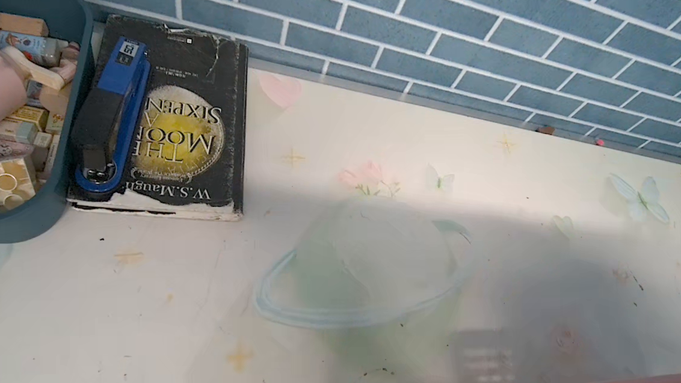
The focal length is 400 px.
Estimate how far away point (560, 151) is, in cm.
63.5
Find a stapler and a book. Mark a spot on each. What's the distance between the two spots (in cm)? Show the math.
Stapler: at (100, 132), depth ≈ 33.4 cm
Book: at (184, 162), depth ≈ 40.4 cm
Offset in the image plane ≈ 4.2 cm
Depth offset = 40.4 − 33.4 = 7.0 cm
Straight-line distance = √(offset in the image plane² + depth offset²) = √(4.2² + 7.0²) = 8.2 cm
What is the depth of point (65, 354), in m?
0.33
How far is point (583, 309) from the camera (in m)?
0.52
